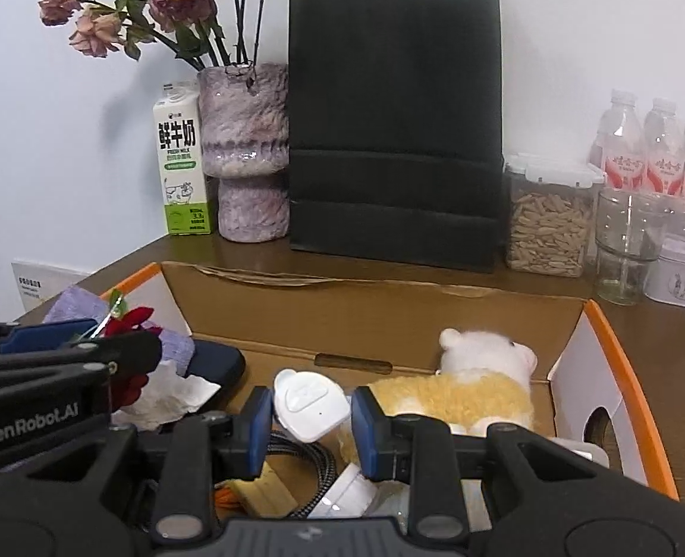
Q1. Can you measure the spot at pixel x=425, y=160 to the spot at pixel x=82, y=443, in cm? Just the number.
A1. 46

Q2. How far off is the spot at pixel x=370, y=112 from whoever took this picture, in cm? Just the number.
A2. 48

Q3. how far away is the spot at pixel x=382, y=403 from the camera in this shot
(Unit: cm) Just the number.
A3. 21

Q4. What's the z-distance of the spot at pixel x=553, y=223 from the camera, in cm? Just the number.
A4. 46

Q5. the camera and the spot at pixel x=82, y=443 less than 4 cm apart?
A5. Nope.

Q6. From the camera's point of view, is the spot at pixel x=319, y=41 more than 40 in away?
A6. Nope.

